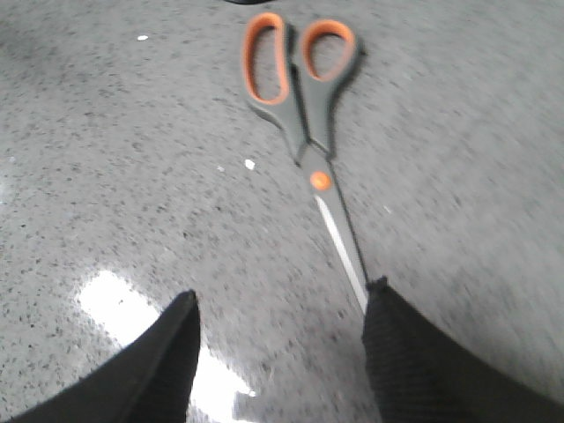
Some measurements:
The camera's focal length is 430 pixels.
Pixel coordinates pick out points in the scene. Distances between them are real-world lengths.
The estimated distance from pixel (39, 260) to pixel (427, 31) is 0.27 m.
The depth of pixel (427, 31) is 0.28 m.
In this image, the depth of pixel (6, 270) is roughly 0.25 m.
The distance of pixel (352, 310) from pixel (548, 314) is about 0.10 m.
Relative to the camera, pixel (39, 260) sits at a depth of 0.25 m.
